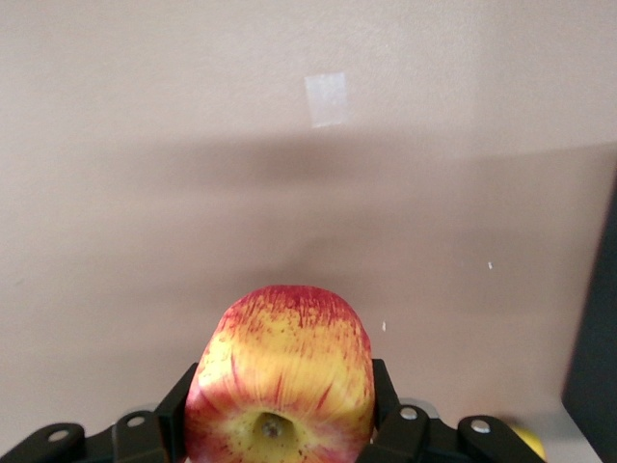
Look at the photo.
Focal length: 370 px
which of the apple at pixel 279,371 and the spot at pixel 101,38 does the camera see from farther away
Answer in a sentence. From the camera's viewpoint, the farther of the apple at pixel 279,371 and the spot at pixel 101,38 is the spot at pixel 101,38.
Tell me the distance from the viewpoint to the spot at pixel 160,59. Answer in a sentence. The z-distance from the camera to the spot at pixel 160,59 is 9 inches.
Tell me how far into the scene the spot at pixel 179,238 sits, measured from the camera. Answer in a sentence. The camera sees the spot at pixel 179,238 at a depth of 10 inches.
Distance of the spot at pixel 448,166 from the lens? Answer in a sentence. From the lens, the spot at pixel 448,166 is about 10 inches away.
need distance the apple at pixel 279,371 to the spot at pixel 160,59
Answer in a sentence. The direct distance between the apple at pixel 279,371 and the spot at pixel 160,59 works out to 8 inches.
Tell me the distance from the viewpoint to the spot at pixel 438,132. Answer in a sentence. Seen from the camera, the spot at pixel 438,132 lies at a depth of 9 inches.
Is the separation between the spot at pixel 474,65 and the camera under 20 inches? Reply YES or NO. YES.
